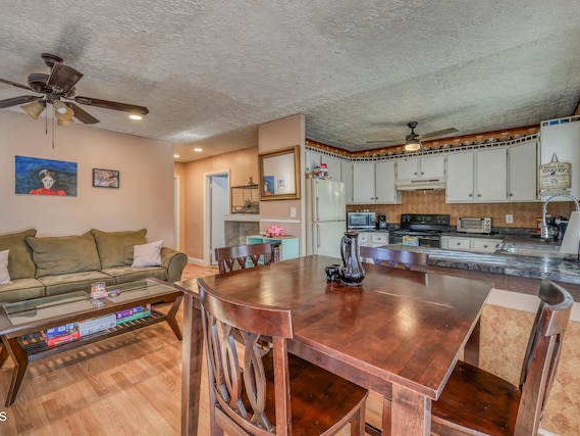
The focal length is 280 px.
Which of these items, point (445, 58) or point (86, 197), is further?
point (86, 197)

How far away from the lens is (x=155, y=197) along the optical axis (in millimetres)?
4722

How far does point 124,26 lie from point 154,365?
2513 millimetres

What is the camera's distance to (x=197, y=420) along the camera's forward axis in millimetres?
1381

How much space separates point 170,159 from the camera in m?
4.93

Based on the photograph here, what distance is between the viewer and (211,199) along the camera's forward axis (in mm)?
6052

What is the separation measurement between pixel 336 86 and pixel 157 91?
6.01 ft

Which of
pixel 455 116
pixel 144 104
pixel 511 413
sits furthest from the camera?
pixel 455 116

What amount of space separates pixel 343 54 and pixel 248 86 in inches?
38.5

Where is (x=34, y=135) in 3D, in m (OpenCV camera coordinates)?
(-3.35, -1.08, 3.50)

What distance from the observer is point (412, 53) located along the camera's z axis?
2.21 meters

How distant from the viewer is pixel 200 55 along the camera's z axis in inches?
85.4

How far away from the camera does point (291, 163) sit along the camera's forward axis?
364 centimetres

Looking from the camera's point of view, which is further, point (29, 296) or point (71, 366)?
point (29, 296)

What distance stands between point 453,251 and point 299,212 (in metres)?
1.83

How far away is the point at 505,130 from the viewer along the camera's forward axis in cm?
435

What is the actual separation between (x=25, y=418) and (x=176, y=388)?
86 centimetres

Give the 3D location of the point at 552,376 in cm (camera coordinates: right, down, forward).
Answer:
(84, 50, 92)

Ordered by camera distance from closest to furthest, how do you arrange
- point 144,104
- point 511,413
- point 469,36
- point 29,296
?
point 511,413
point 469,36
point 29,296
point 144,104

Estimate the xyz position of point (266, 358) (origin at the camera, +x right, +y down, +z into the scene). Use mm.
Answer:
(-112, 657, 1294)

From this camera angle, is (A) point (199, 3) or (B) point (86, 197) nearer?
(A) point (199, 3)

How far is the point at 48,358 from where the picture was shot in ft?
7.64

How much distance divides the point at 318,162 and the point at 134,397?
12.0 feet
